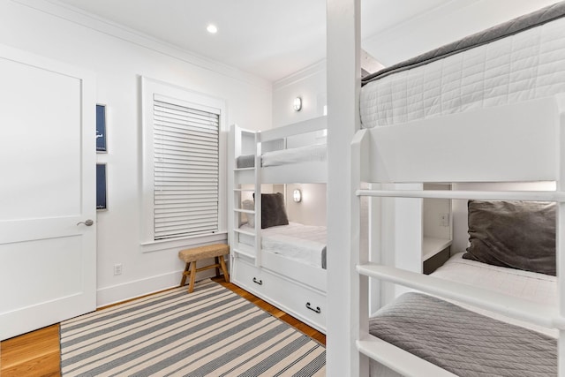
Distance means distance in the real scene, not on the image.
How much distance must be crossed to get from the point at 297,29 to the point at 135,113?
184 centimetres

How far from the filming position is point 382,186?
1.50 meters

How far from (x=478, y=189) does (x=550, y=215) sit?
54 cm

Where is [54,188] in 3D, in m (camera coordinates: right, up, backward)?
(-1.90, 0.00, -2.07)

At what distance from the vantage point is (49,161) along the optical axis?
2.04 meters

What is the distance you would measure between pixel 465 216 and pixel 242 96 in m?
2.89

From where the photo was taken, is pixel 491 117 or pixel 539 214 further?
pixel 539 214

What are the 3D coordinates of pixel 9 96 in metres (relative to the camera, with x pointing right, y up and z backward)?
(-2.07, 0.70, -1.88)

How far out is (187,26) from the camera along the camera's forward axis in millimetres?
2434

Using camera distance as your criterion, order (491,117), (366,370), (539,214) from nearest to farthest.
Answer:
(491,117) → (366,370) → (539,214)

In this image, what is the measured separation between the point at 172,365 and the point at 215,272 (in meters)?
1.56

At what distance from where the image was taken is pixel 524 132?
22.2 inches

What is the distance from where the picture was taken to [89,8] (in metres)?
2.20

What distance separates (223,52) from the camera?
2.89 meters

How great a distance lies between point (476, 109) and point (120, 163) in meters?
2.78

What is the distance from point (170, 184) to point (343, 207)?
2408 millimetres

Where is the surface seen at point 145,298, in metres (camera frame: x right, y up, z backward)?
(-1.38, -1.11, -2.49)

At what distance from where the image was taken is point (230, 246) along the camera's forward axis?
3.02m

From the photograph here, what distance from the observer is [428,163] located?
70 centimetres

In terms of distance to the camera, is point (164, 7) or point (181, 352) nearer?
point (181, 352)

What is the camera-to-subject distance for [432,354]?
2.43 feet

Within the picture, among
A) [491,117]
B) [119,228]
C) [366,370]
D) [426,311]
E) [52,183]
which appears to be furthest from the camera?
[119,228]

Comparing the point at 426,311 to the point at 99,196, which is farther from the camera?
the point at 99,196
